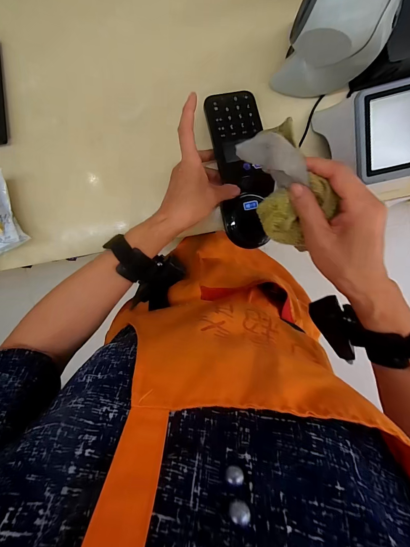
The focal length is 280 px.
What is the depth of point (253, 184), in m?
0.377
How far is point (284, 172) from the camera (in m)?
0.257
